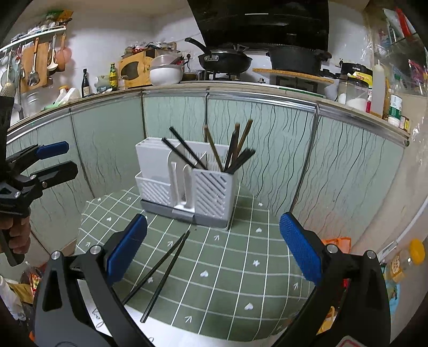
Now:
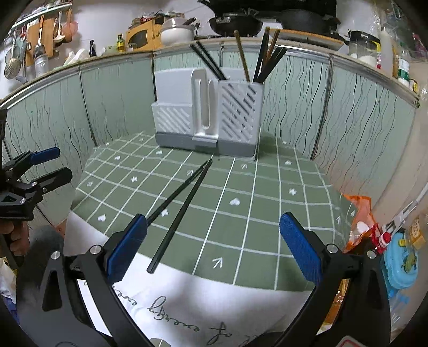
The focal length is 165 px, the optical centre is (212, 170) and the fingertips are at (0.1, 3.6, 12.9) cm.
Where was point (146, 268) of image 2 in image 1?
[139, 319]
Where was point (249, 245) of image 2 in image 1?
[212, 309]
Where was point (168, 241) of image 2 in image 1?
[154, 302]
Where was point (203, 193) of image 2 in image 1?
[179, 265]
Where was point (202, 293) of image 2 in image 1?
[177, 338]
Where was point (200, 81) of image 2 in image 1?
[176, 165]
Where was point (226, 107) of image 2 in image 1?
[200, 190]
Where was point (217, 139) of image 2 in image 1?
[193, 213]
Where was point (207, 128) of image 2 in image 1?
[184, 203]
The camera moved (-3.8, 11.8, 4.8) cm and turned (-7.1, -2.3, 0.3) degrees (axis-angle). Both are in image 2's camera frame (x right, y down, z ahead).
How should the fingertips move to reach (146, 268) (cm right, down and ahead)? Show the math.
Match in image 1: (139, 319)
Lens distortion: too large to triangulate
Depth by eye: about 16.2 cm
Right of the camera: about -8.0 cm
Down from the camera: about 11.9 cm
Offset = (right, down, depth) - fingertips = (-8.0, 11.9, 16.2) - (0.1, 3.6, 12.9) = (-8.1, 8.3, 3.3) cm
Would closing now pinch that exact spot? no
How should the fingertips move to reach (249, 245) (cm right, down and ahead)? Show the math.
Match in image 1: (212, 309)
Lens distortion: too large to triangulate
Depth by eye: about 19.2 cm
Right of the camera: about 4.8 cm
Down from the camera: about 9.7 cm
Offset = (right, down, depth) - fingertips = (4.8, 9.7, 19.2) - (0.1, 3.6, 12.9) = (4.7, 6.1, 6.3) cm
Would closing now pinch that exact spot? no
